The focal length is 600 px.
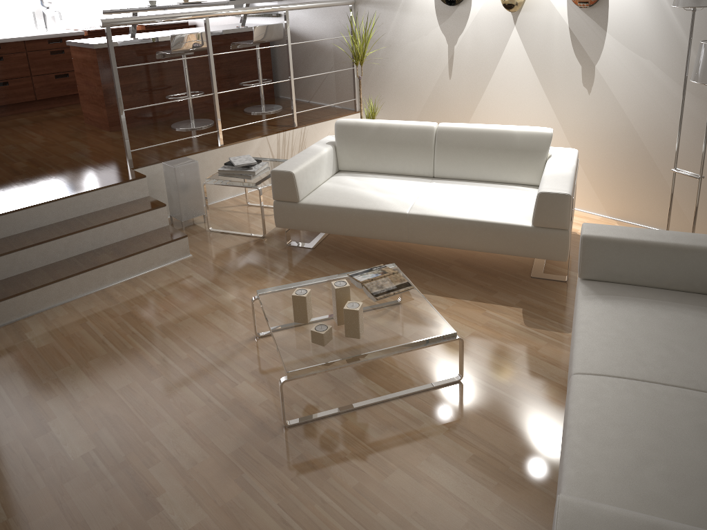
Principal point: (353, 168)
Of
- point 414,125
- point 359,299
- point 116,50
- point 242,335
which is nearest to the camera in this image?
point 359,299

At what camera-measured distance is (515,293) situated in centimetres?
330

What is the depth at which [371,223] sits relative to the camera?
3.58 m

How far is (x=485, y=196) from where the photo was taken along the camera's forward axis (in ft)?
11.9

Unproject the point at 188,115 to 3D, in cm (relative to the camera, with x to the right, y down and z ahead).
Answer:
(-164, -52, 599)

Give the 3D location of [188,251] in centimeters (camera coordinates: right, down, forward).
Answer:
(-108, 54, 394)

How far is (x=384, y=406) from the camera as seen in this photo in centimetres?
249

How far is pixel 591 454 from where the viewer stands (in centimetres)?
169

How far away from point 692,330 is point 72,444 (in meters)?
2.40

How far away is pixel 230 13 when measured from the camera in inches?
184

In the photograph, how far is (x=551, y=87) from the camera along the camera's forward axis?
14.1ft

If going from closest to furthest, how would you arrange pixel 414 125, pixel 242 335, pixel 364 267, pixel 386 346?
pixel 386 346 < pixel 242 335 < pixel 364 267 < pixel 414 125

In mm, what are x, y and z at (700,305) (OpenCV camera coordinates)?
(1363, 539, 2375)

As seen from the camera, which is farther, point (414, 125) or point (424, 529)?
point (414, 125)

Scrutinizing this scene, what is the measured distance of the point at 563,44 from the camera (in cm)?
416

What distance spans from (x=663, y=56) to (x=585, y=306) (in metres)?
2.03

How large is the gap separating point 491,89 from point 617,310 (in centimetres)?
259

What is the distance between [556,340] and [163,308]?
81.3 inches

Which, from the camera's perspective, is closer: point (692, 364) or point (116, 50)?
point (692, 364)

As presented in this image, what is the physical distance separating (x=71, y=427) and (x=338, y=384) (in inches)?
43.4

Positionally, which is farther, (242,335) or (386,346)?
(242,335)

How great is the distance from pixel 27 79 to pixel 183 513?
225 inches

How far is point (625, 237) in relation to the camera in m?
2.58
